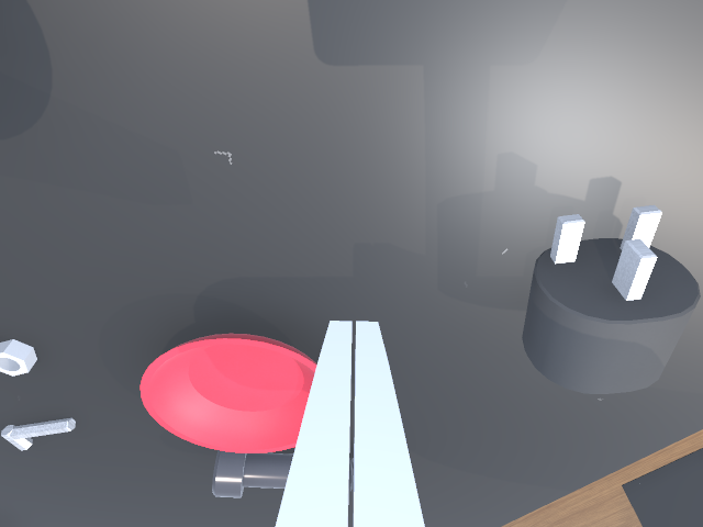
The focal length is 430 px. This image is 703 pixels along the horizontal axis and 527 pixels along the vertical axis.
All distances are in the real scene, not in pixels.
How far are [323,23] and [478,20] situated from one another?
3.7 centimetres

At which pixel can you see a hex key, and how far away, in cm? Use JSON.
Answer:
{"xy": [34, 429], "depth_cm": 20.0}

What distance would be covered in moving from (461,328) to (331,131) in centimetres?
9.5

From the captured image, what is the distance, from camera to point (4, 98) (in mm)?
112

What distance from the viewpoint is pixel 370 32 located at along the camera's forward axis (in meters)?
0.105

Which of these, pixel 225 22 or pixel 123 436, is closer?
pixel 225 22

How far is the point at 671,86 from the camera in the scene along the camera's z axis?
0.114 metres

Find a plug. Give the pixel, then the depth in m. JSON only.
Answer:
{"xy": [606, 309], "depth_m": 0.120}

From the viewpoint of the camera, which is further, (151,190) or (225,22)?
(151,190)

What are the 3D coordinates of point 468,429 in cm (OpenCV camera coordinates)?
(5.9, 8.4, 21.7)

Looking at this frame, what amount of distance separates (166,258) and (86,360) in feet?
0.228

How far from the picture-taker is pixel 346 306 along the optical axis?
16.2 cm

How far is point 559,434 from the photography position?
8.73 inches

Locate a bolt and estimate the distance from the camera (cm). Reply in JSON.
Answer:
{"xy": [254, 472], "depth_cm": 20.4}

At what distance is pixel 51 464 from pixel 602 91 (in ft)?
0.966

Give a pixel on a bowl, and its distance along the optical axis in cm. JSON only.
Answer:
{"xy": [231, 392], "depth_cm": 18.6}

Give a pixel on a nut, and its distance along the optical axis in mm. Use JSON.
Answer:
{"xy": [18, 354], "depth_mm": 165}

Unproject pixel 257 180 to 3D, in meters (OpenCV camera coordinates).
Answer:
(-0.028, -0.025, 0.128)

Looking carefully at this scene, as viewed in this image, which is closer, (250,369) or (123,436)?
(250,369)

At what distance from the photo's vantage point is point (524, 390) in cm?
19.7

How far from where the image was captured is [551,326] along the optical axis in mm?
130

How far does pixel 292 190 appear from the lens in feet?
0.429
